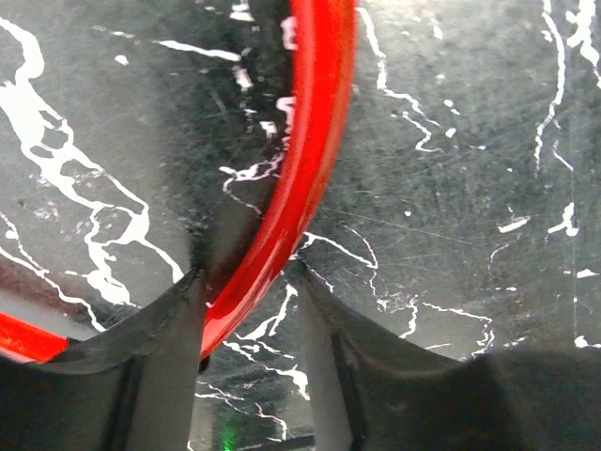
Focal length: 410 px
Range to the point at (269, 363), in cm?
About 19.4 cm from the camera.

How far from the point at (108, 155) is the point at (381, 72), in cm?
My estimate is 7.4 cm.

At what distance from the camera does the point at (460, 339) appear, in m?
I'd estimate 0.192 m.

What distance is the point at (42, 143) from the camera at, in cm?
Roughly 10.1 cm from the viewpoint.

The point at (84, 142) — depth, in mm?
Roughly 102 mm.

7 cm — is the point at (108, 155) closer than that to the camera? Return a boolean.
False

